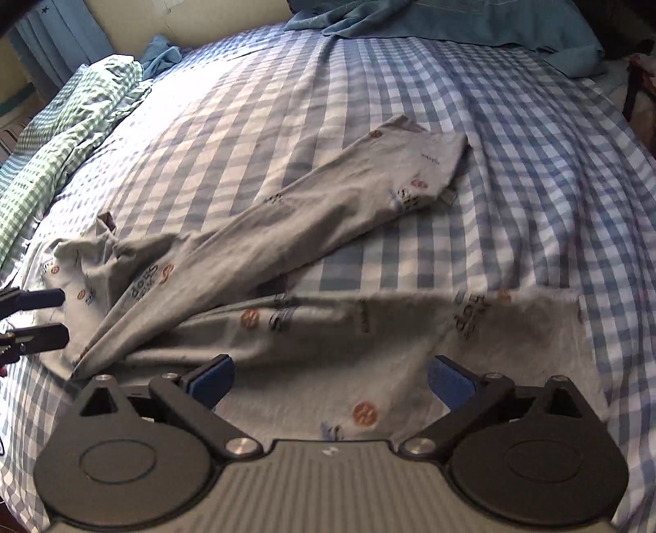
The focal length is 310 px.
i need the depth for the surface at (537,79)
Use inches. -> about 14.5 in
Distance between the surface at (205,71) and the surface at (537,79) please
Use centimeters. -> about 79.2 cm
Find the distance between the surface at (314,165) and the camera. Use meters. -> about 0.319 m
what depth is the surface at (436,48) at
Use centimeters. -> about 45.7 cm
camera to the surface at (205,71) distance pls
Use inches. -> about 24.4 in
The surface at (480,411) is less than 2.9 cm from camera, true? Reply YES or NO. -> NO
